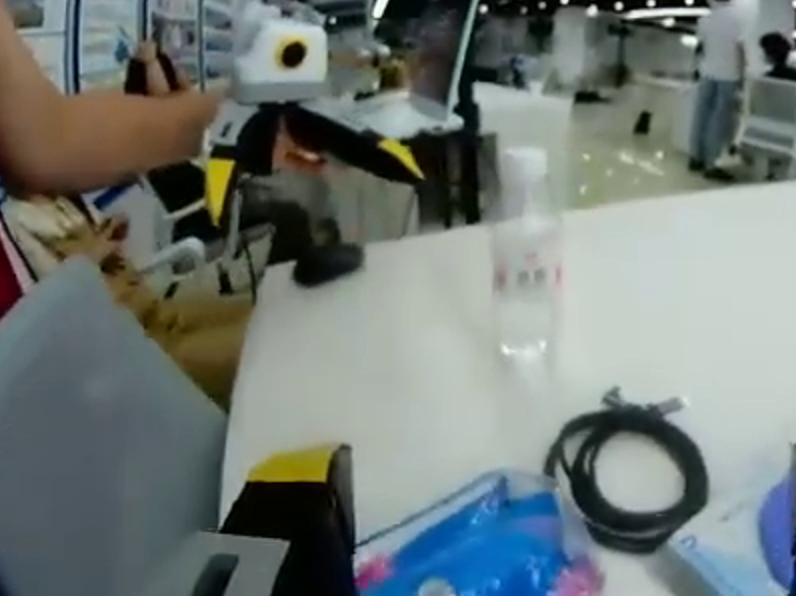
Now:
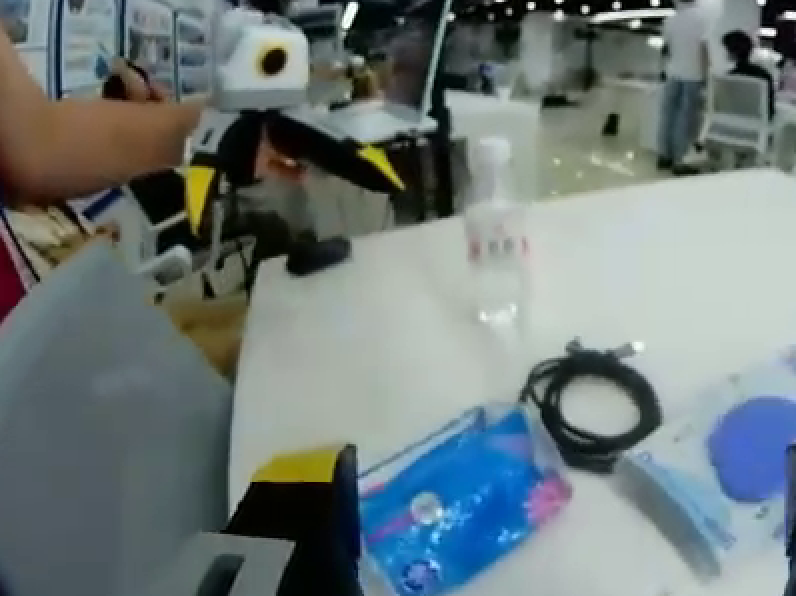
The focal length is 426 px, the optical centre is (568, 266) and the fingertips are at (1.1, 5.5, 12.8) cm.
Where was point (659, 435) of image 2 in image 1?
[705, 514]
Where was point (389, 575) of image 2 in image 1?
out of view
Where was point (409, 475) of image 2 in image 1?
[415, 551]
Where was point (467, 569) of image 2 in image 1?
out of view
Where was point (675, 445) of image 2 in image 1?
[722, 524]
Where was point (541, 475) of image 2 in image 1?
[569, 560]
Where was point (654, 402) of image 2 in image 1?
[701, 470]
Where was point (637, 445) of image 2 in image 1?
[680, 528]
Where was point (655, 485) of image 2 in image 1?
[698, 576]
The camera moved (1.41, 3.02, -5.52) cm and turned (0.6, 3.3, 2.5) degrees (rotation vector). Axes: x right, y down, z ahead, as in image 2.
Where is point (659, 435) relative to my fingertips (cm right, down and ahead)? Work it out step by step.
In image 1: (705, 514)
Lens distortion: too large to triangulate
Depth ≈ 27.4 cm
Right of the camera ≈ 6.2 cm
Down from the camera ≈ 11.7 cm
From the fingertips = (right, down, depth) - fingertips = (6.2, 11.7, 27.4) - (1.1, 5.5, 12.8) = (5.1, 6.2, 14.6) cm
Is that point where the fingertips would close? no
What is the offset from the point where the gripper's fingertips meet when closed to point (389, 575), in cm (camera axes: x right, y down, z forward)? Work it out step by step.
In image 1: out of view, so can't triangulate
Depth ≈ 16.7 cm
Right of the camera ≈ -9.6 cm
Down from the camera ≈ 16.4 cm
From the fingertips = (right, down, depth) - fingertips = (-9.6, 16.4, 16.7) - (1.1, 5.5, 12.8) = (-10.7, 10.9, 3.9) cm
Is that point where the fingertips would close? no
